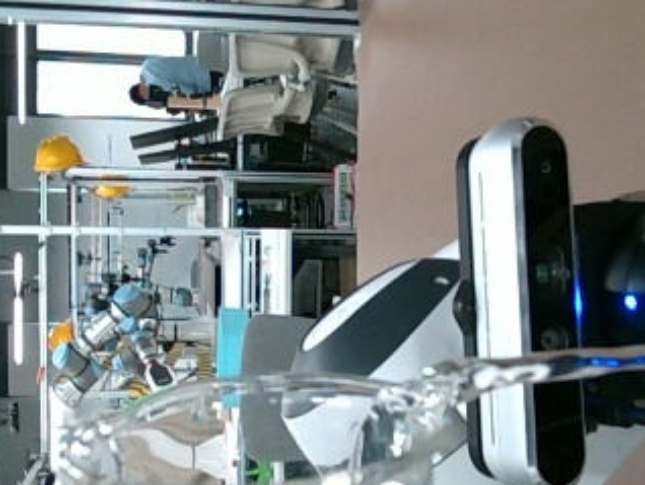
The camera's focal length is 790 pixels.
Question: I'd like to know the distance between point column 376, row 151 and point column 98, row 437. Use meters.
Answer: 1.130 meters

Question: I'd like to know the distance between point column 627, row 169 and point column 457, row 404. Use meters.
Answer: 0.390 meters

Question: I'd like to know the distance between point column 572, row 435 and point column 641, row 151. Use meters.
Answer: 0.367 meters

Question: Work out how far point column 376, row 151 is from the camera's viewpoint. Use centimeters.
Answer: 123.1 centimeters

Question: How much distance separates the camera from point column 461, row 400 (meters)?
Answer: 0.210 meters

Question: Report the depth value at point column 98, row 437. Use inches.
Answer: 4.7 inches

